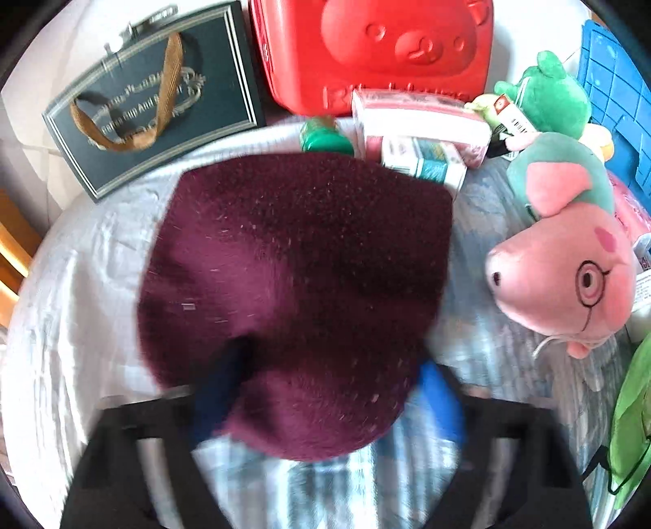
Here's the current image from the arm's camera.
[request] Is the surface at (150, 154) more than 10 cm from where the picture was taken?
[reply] Yes
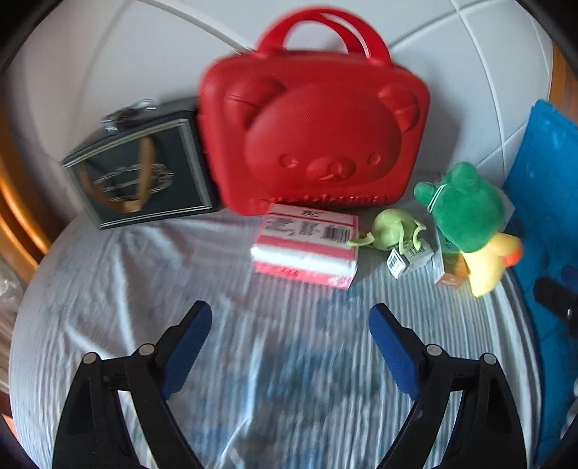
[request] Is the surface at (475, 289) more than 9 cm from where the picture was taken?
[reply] Yes
